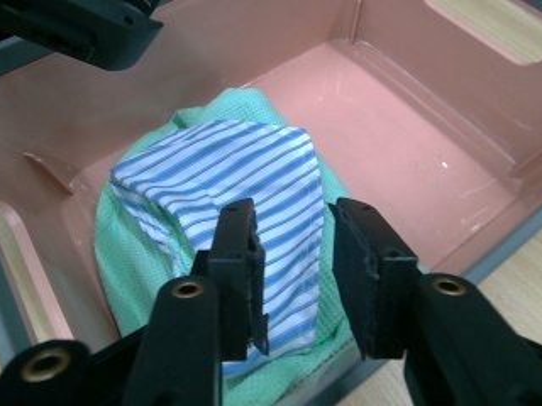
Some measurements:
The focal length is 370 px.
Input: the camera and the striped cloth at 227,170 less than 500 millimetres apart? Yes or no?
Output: Yes
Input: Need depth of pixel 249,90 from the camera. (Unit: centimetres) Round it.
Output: About 22 centimetres.
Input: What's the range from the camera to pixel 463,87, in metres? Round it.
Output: 0.24 metres or so.
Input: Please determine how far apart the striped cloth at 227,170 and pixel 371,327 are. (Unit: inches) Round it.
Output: roughly 5 inches
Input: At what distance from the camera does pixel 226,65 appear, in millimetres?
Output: 244 millimetres from the camera.
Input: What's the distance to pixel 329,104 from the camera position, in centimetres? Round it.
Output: The camera is 26 centimetres from pixel 329,104.
